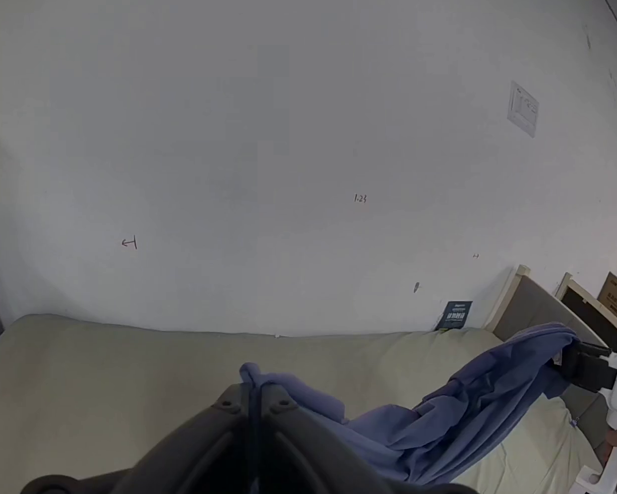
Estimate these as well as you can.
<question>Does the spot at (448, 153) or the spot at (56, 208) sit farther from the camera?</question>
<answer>The spot at (448, 153)</answer>
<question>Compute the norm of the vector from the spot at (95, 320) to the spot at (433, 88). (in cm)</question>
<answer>129.6 cm</answer>
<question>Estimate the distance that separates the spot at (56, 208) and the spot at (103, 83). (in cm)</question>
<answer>37.3 cm</answer>
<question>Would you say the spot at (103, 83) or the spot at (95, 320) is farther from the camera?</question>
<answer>The spot at (95, 320)</answer>
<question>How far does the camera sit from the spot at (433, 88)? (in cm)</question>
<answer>73.7 cm</answer>
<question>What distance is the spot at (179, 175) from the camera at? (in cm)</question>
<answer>65.1 cm</answer>
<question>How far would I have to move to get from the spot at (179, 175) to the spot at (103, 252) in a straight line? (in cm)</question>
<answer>32.3 cm</answer>
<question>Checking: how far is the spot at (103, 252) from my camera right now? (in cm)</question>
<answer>66.0 cm</answer>
